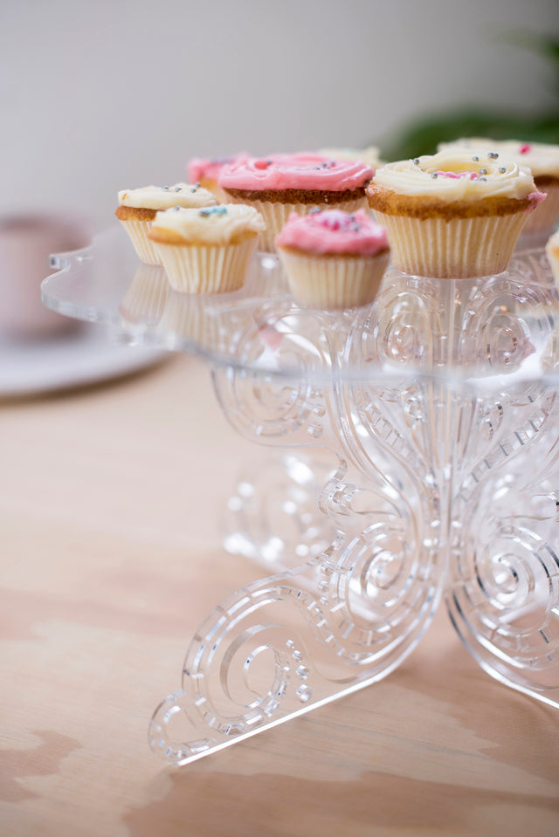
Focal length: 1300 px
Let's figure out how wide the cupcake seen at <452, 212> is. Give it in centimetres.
7.0
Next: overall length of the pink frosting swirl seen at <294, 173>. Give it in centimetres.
6.7
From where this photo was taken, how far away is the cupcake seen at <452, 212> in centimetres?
52.6
